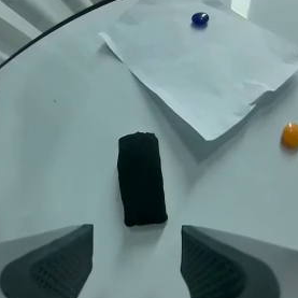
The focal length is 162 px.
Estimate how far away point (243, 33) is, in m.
0.194
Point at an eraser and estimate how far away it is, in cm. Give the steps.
Pixel: (141, 178)
Edges: (135, 134), (146, 224)
Apparent span = √((146 − 135)² + (224 − 134)²) = 91 px
True span ≈ 11.0 cm
Depth = focal length × true span / apparent span = 162 × 11.0 / 91 = 19.6 cm
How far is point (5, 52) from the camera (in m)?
0.707
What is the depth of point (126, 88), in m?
0.260
